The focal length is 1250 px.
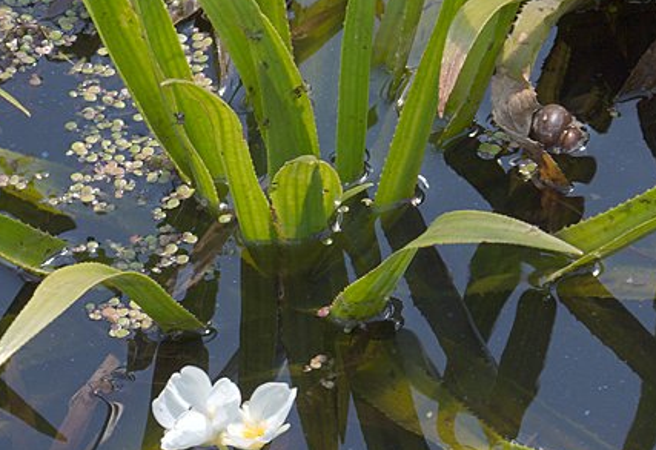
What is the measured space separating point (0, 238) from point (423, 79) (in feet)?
2.65

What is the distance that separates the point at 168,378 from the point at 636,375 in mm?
839

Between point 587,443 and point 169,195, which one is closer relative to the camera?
point 587,443

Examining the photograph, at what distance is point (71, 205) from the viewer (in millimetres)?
2525

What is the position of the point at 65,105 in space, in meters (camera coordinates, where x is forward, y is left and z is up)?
(2.73, 0.58, 0.26)

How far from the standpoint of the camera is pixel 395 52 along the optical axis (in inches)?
104

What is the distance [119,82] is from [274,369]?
0.87 metres

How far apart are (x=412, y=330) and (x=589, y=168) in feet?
1.87

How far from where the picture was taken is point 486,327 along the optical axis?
7.67 ft

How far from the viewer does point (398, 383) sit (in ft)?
7.36

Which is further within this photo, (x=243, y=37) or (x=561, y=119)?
(x=561, y=119)

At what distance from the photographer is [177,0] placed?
296 centimetres

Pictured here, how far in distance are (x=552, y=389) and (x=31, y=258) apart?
3.20 ft

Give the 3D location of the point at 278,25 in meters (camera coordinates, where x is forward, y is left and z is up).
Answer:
(2.36, 0.09, 0.38)

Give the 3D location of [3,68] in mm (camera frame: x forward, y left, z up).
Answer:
(2792, 732, 354)

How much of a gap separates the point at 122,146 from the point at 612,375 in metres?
1.10

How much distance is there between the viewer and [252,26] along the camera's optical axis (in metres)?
2.11

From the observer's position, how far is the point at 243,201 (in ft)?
7.29

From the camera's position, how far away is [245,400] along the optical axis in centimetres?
222

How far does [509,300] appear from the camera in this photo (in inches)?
93.7

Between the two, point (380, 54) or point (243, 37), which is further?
point (380, 54)
